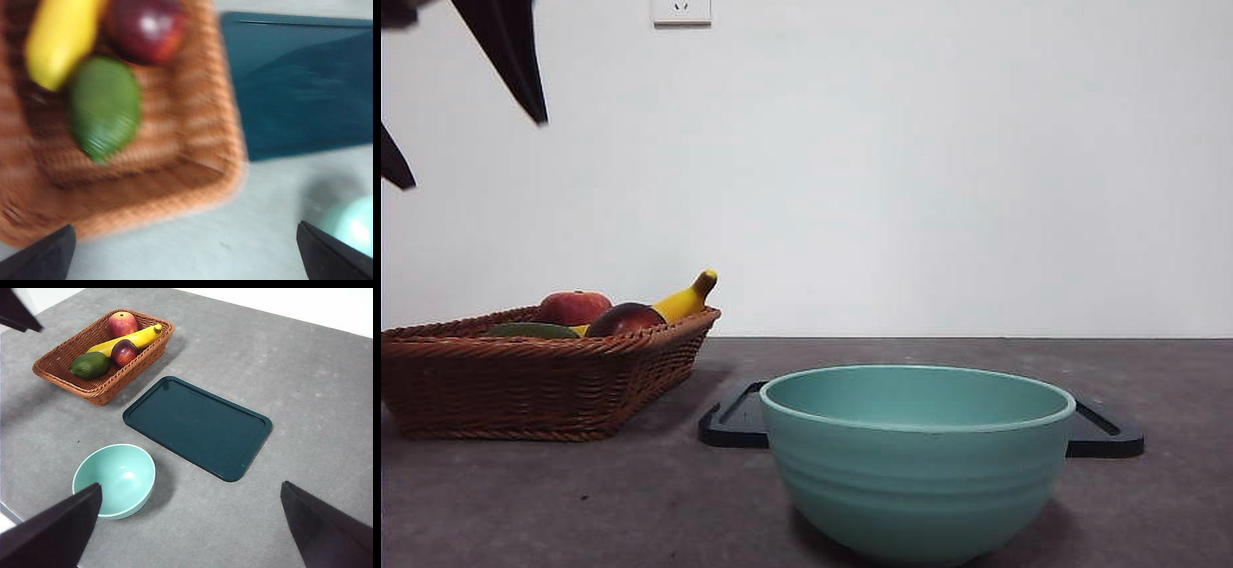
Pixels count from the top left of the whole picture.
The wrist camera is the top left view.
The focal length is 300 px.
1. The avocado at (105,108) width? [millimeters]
55 millimeters
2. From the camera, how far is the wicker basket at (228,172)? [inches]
10.1 inches
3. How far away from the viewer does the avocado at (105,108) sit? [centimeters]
23.0 centimeters
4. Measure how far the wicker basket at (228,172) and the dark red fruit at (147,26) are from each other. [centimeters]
13.5 centimeters
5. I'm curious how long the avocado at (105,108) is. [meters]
0.082 meters
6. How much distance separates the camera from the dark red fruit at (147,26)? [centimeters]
23.7 centimeters
